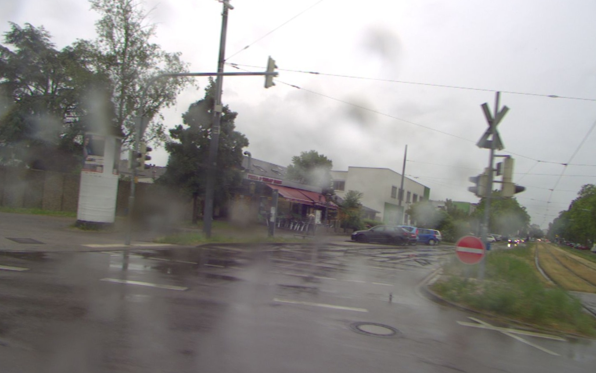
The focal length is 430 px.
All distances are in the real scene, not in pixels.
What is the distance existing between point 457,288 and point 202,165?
1921cm

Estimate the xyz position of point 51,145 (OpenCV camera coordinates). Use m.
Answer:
(-29.03, -4.61, 50.97)

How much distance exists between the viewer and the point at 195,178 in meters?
25.4

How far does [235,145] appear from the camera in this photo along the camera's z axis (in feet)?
93.7

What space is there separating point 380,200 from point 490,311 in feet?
189

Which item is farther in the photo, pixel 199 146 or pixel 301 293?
pixel 199 146

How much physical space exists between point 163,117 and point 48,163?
71.9 feet

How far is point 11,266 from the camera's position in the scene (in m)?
7.80

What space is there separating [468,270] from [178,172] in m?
17.0

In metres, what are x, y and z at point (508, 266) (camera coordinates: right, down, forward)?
(7.20, 2.66, 14.79)

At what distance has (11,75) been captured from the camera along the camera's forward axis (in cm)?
4682

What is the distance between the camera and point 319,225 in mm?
39519

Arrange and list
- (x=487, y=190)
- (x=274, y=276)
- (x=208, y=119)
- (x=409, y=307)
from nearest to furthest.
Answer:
(x=409, y=307), (x=274, y=276), (x=487, y=190), (x=208, y=119)

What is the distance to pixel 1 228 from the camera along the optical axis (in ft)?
47.1

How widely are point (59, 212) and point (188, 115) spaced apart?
8.90 m

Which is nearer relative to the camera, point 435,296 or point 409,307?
point 409,307

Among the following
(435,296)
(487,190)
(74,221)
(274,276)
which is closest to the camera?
(435,296)

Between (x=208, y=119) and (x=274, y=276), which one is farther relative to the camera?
(x=208, y=119)

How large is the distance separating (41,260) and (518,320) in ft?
30.8

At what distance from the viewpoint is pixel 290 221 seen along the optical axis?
3869cm

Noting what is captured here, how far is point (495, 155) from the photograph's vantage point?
12.1 metres

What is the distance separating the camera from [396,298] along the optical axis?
8.81 metres

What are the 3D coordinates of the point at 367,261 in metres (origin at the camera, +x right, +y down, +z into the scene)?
(2.63, 2.72, 16.26)
